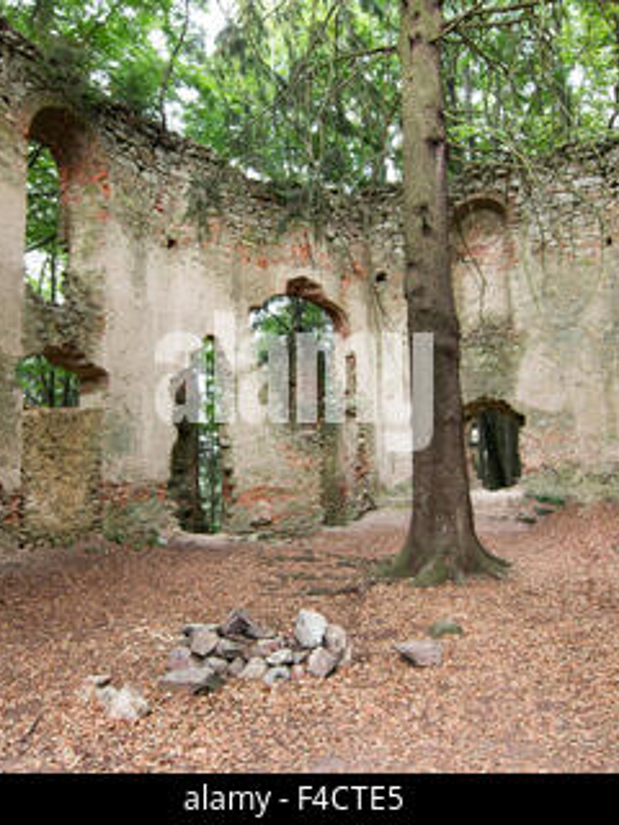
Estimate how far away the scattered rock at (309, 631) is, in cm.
398.4
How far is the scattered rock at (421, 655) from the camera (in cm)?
377.0
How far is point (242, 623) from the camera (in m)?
4.09
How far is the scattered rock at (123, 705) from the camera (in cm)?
318.0
